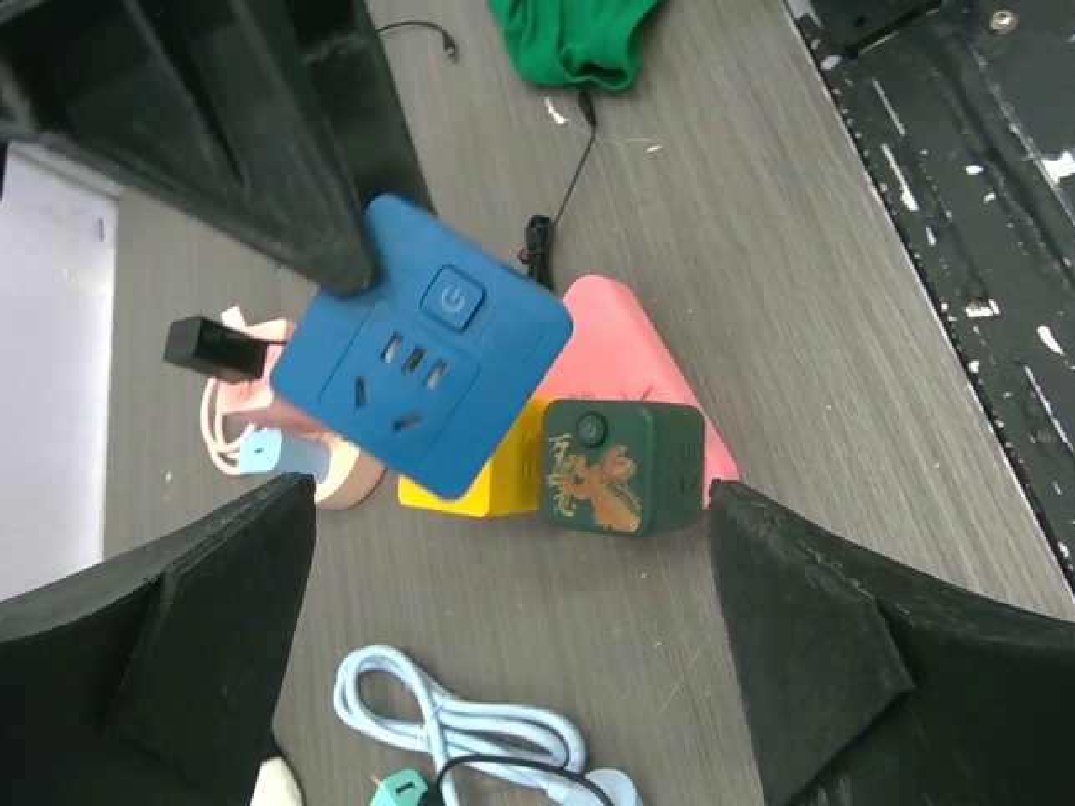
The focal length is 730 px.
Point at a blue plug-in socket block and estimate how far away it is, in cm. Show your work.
Position in the image: (415, 360)
Endpoints: (359, 445), (482, 251)
Size in the image = √((482 - 359)² + (445 - 251)²) = 230 px
Real size ≈ 5.8 cm
Depth = focal length × real size / size in the image = 730 × 5.8 / 230 = 18.4 cm
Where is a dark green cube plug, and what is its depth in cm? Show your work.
Position in the image: (624, 445)
Endpoints: (540, 465), (703, 471)
Size in the image = √((703 - 540)² + (471 - 465)²) = 163 px
Real size ≈ 7.3 cm
Depth = focal length × real size / size in the image = 730 × 7.3 / 163 = 32.7 cm
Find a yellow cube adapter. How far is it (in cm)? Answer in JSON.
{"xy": [499, 494], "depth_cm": 34.4}
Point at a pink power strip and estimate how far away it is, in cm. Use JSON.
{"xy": [613, 334], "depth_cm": 37.1}
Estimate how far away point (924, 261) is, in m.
0.336
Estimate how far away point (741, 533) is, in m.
0.127
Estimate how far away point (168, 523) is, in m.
0.630
